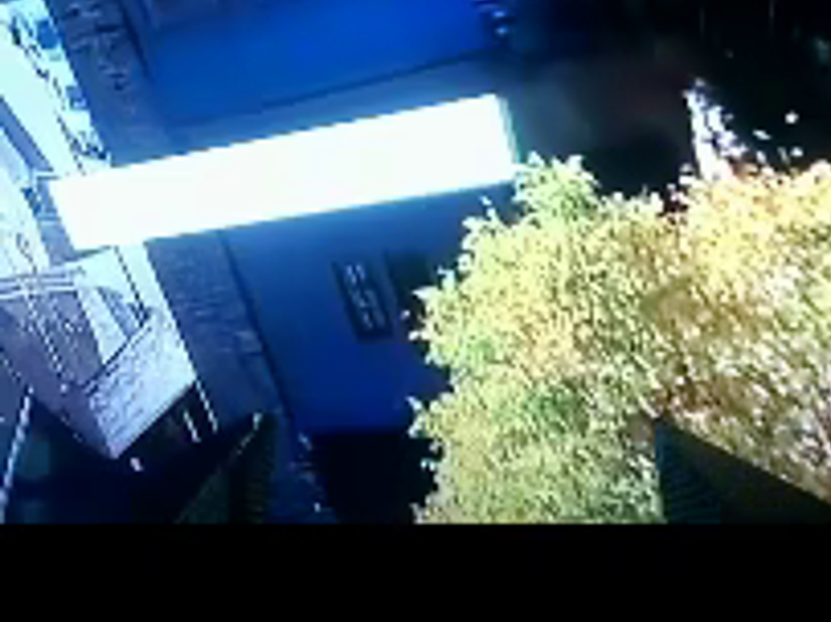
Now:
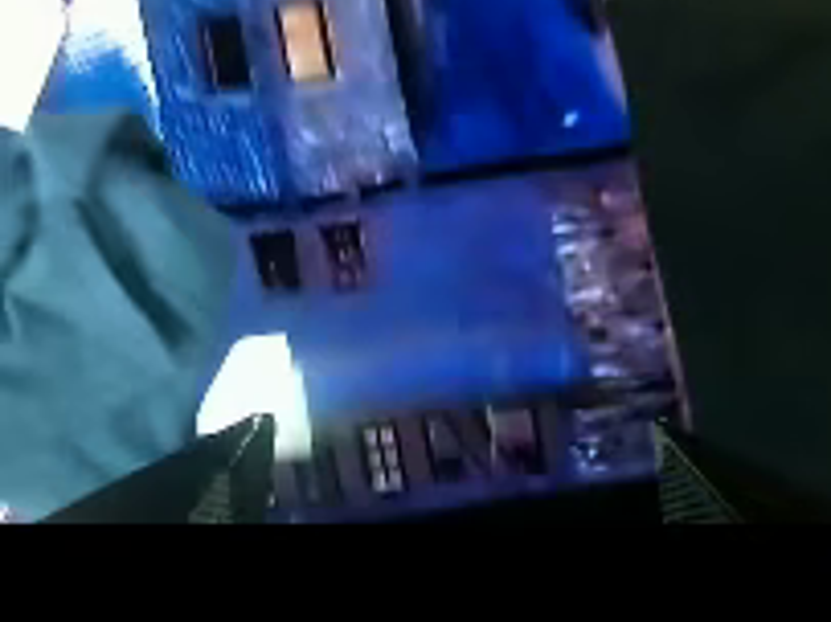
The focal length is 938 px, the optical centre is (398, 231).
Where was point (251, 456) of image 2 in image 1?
on the gripper
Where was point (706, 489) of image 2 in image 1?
on the gripper
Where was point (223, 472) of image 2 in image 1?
on the gripper
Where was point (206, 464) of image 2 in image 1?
on the gripper
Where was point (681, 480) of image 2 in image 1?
on the gripper
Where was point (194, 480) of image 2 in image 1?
on the gripper
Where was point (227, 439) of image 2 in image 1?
on the gripper
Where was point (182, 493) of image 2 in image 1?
on the gripper
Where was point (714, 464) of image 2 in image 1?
on the gripper
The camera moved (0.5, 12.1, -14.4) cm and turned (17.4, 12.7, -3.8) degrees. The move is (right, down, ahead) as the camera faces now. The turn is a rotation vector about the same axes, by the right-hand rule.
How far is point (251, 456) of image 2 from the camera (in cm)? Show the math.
Same point in image 1: it moves with the camera, so can't triangulate
Depth ≈ 18.0 cm
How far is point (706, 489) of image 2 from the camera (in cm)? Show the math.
Same point in image 1: it moves with the camera, so can't triangulate
Depth ≈ 15.9 cm
